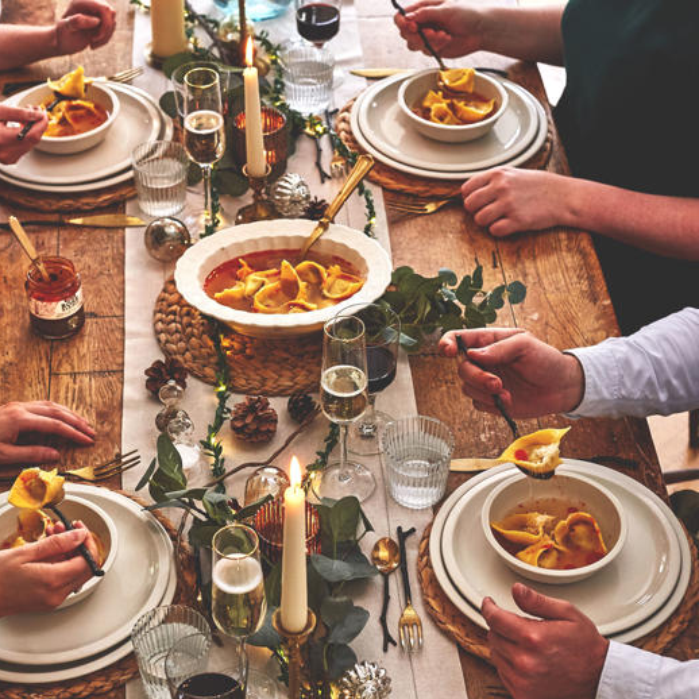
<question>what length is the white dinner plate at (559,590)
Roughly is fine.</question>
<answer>about 0.3 m</answer>
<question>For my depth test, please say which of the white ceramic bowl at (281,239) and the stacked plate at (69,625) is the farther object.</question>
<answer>the white ceramic bowl</answer>
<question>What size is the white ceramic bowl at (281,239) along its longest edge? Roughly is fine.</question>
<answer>about 0.3 m</answer>
